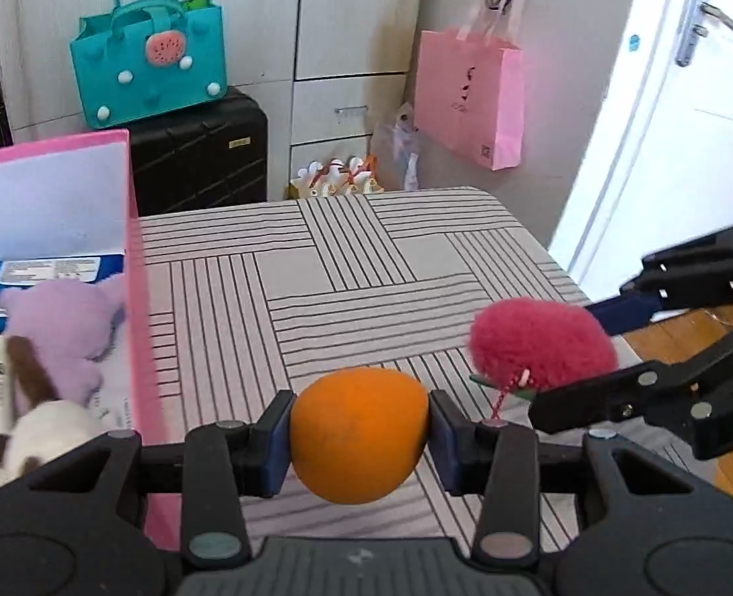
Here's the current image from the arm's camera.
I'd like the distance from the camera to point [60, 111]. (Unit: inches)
35.1
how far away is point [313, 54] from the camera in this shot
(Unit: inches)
44.3
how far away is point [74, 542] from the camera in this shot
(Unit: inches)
2.1
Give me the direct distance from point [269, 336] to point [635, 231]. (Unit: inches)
39.3
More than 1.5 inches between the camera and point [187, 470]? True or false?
True.
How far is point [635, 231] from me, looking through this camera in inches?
40.8
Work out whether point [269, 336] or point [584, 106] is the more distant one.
point [584, 106]
